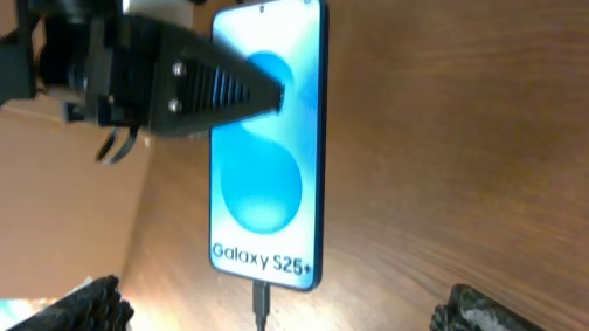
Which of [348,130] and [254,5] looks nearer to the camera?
[254,5]

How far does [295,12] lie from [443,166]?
0.17 m

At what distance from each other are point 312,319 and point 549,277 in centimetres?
21.4

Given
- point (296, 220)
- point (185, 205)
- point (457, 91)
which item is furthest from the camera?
point (185, 205)

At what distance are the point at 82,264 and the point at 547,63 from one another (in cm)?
94.8

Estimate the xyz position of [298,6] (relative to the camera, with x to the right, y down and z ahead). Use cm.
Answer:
(0.2, -8.4, 19.8)

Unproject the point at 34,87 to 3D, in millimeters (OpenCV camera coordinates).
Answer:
(-175, -53, 249)

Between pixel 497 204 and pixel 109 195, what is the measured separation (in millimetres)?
829

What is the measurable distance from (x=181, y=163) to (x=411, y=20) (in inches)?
20.52

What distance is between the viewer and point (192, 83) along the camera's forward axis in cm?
21.8

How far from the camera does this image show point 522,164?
0.806 ft

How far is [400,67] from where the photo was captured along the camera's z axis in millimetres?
342

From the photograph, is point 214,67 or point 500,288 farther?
point 500,288

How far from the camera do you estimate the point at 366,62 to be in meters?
0.38

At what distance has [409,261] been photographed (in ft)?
0.98

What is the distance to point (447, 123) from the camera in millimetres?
295

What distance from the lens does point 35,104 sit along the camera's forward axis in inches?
29.25

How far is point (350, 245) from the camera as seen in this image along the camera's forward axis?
35.0 centimetres

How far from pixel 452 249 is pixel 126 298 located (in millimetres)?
791

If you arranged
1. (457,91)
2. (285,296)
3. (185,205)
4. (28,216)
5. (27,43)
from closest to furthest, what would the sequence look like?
(27,43) → (457,91) → (285,296) → (185,205) → (28,216)

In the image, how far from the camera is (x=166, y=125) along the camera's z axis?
0.22m

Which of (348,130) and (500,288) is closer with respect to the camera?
(500,288)

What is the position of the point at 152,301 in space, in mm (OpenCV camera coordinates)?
(-270, 258, 718)
